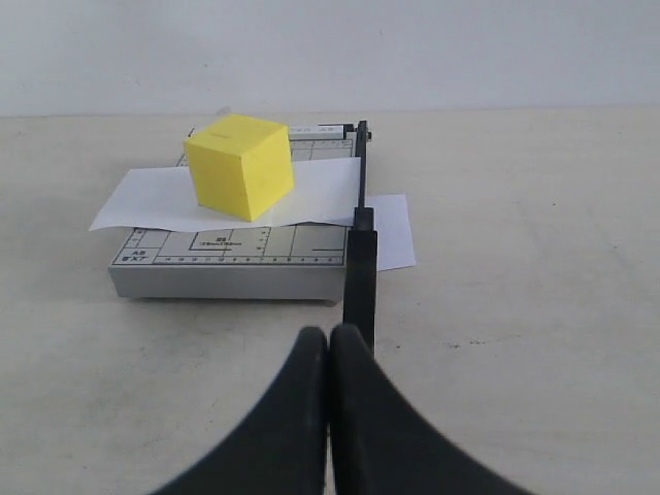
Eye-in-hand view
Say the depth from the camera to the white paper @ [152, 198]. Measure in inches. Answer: Looking through the camera, the white paper @ [152, 198] is about 17.5 in away.
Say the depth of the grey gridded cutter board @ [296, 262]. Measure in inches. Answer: Looking through the camera, the grey gridded cutter board @ [296, 262] is about 14.3 in away.
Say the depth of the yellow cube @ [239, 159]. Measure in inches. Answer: Looking through the camera, the yellow cube @ [239, 159] is about 14.7 in away.
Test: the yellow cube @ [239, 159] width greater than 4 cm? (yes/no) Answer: Yes
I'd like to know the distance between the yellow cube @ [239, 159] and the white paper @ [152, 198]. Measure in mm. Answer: The distance of the yellow cube @ [239, 159] from the white paper @ [152, 198] is about 116 mm.
